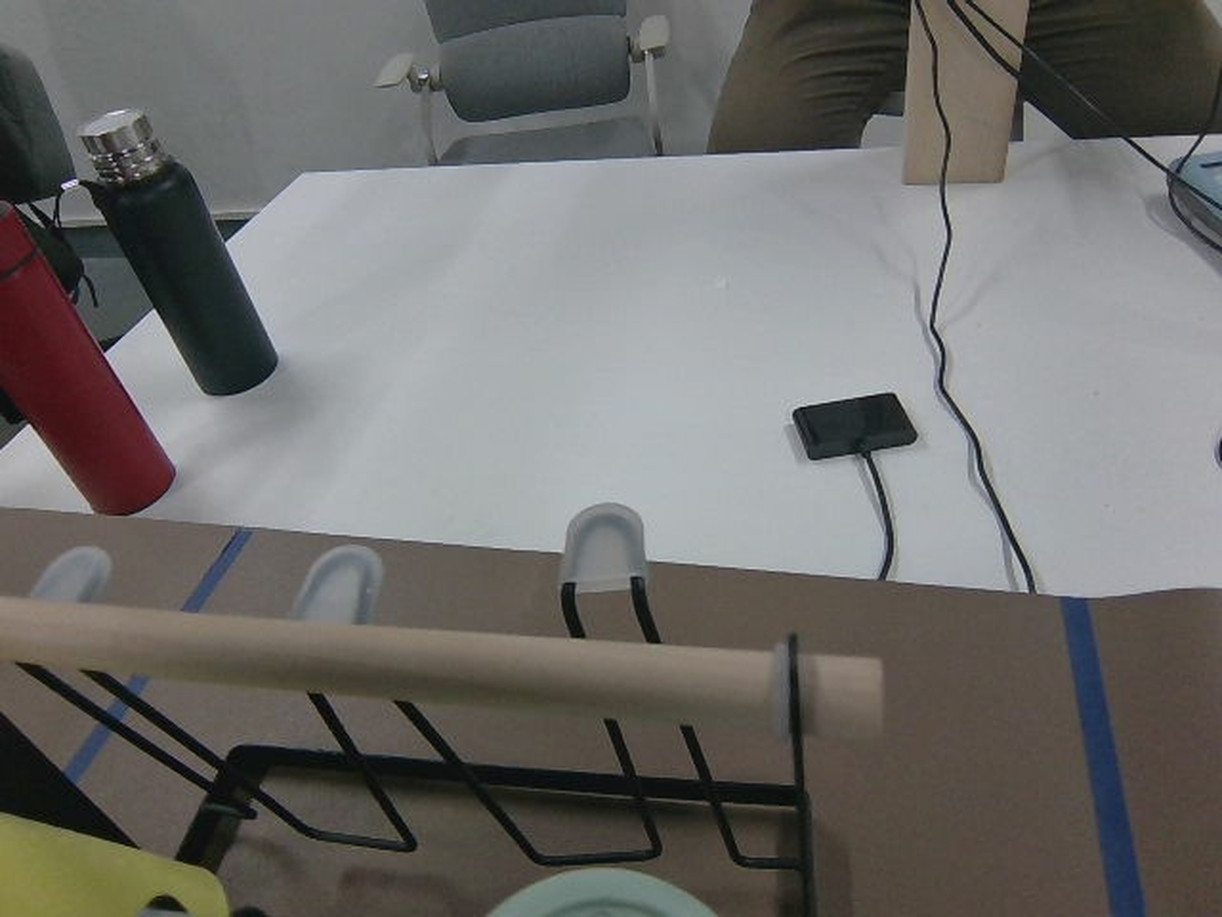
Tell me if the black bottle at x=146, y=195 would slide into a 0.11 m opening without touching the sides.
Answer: yes
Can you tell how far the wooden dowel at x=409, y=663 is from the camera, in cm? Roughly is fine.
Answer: approximately 17 cm
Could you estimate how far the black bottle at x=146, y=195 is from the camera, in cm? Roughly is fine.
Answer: approximately 65 cm
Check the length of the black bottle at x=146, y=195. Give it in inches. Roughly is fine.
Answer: approximately 9 in
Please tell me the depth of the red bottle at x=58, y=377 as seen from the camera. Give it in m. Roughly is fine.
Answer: approximately 0.59 m
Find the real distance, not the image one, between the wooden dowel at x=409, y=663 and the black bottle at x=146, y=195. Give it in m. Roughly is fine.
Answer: approximately 0.62 m
